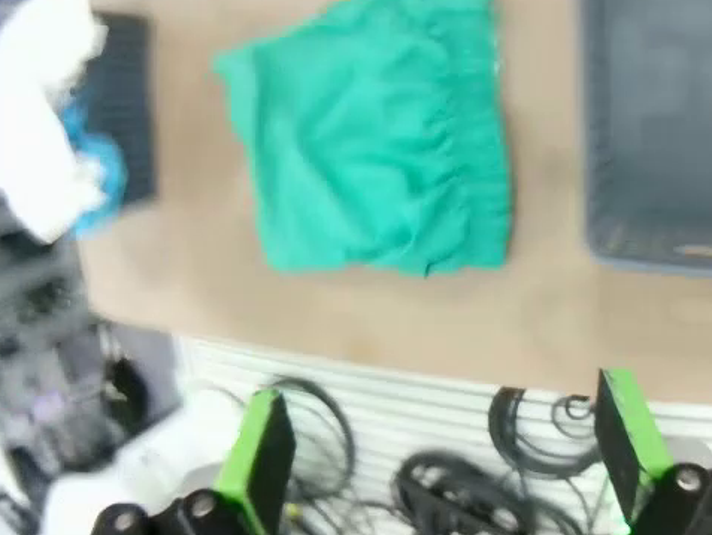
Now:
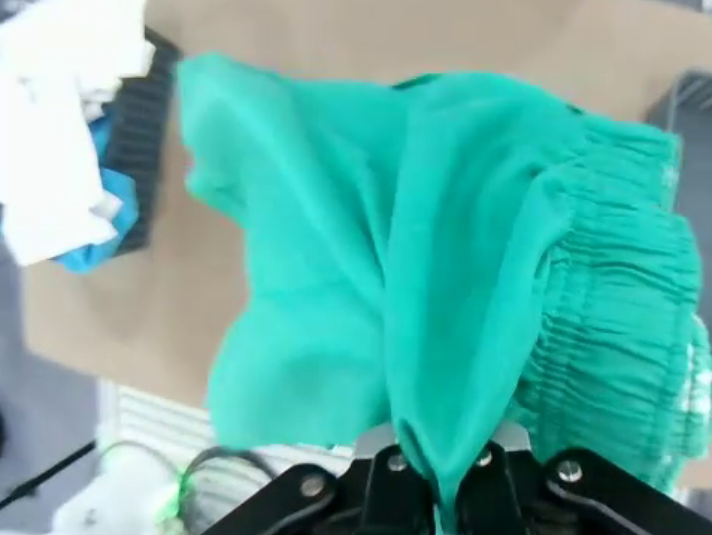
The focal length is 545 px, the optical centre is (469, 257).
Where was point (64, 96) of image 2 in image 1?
[35, 95]
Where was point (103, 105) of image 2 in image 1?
[71, 90]
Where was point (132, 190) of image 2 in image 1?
[118, 156]
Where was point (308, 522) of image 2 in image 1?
on the gripper
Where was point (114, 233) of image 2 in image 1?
[104, 197]
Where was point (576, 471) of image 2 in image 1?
on the gripper
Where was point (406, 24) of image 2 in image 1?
out of view
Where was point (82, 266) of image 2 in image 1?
[89, 233]
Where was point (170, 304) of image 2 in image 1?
[188, 251]
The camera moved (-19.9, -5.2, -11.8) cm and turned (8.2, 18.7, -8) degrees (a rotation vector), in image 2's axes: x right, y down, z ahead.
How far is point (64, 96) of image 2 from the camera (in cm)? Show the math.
In image 1: (35, 95)
Lens distortion: too large to triangulate
Estimated depth: about 42.0 cm
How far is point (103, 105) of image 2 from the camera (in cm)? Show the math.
In image 1: (71, 90)
Lens distortion: too large to triangulate
Estimated depth: about 48.7 cm
